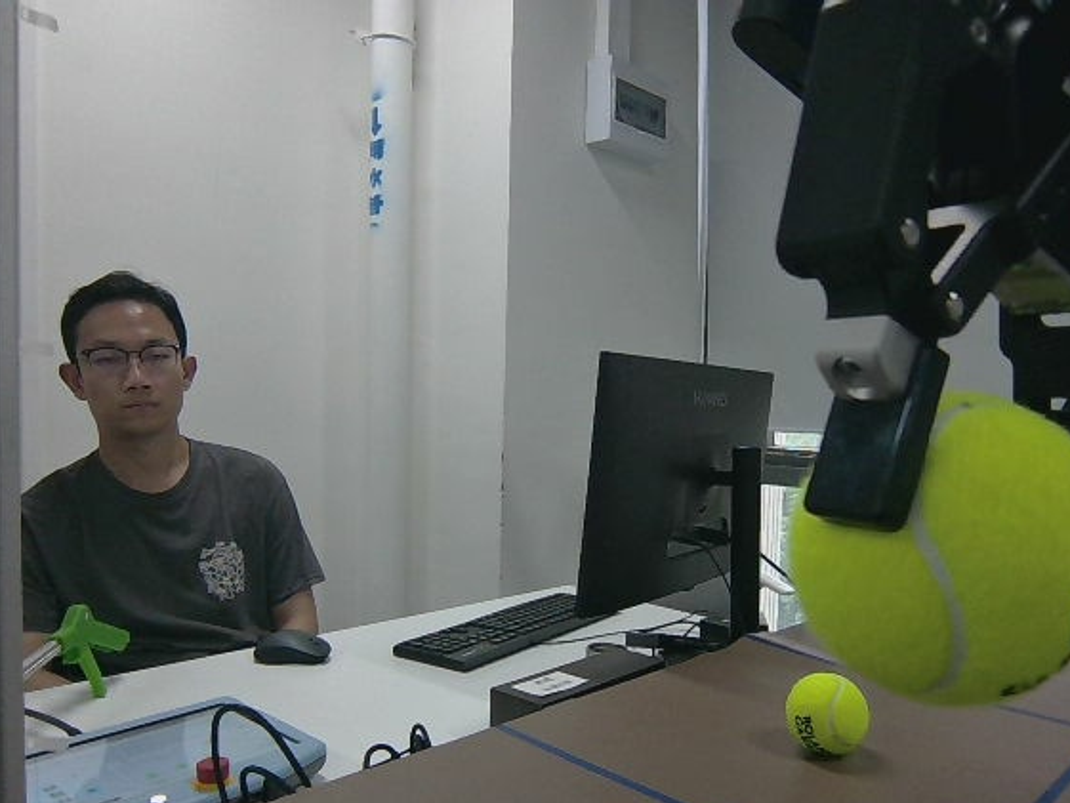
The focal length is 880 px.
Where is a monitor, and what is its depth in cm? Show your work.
Position in the image: (681, 428)
Endpoints: (668, 594), (691, 362)
Span in the image = sqrt((691 - 668)**2 + (594 - 362)**2) = 233 px
Actual span ~ 31.4 cm
Depth = focal length * actual span / span in the image = 880 * 31.4 / 233 = 118.6 cm
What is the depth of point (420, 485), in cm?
259.4
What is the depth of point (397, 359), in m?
2.57
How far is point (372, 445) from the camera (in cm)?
256.9
